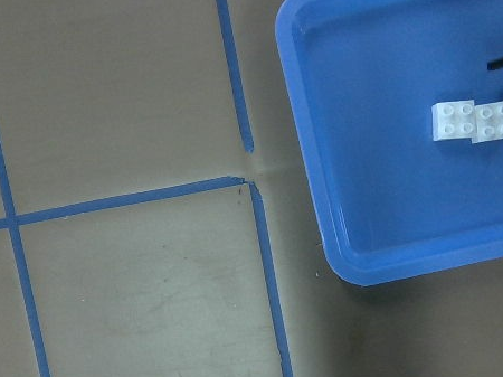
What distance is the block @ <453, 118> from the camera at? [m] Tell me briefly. In camera coordinates, the block @ <453, 118> has a depth of 0.458 m.
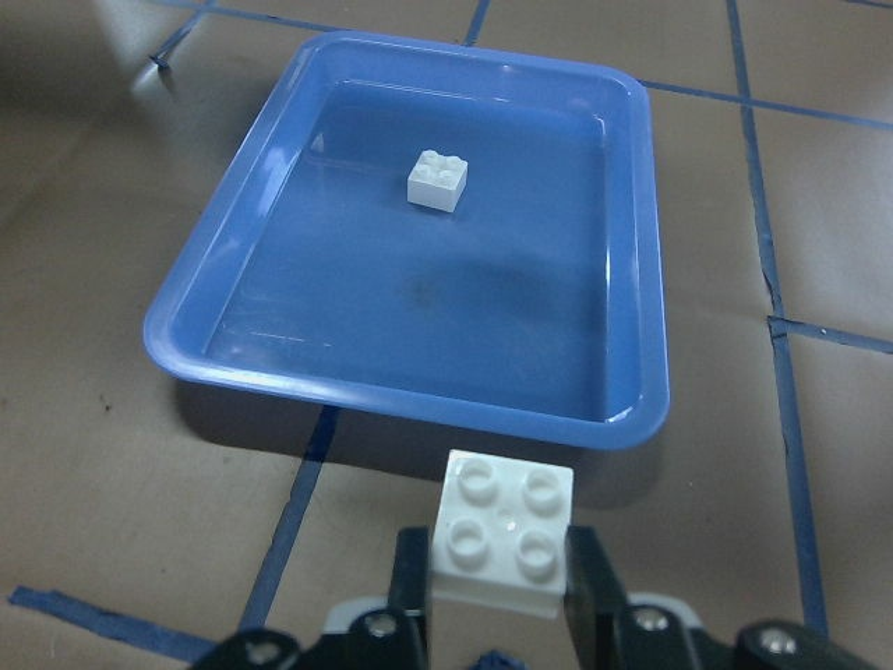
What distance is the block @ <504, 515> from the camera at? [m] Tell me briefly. In camera coordinates, the block @ <504, 515> has a depth of 0.155 m.
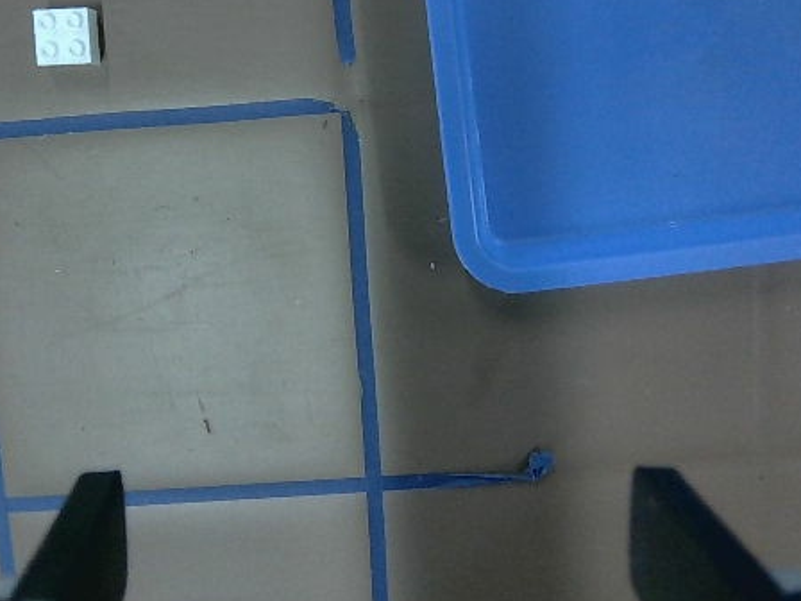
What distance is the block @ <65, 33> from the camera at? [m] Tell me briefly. In camera coordinates, the block @ <65, 33> has a depth of 0.486 m.
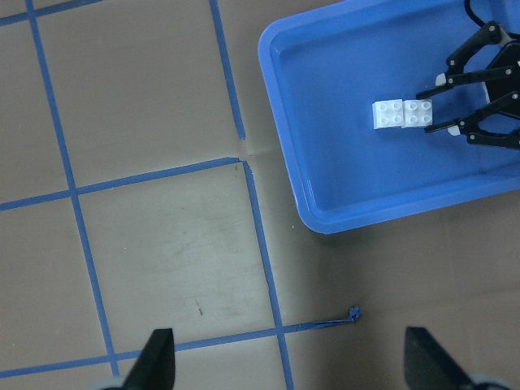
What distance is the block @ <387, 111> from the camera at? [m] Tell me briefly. In camera coordinates, the block @ <387, 111> has a depth of 0.463 m.
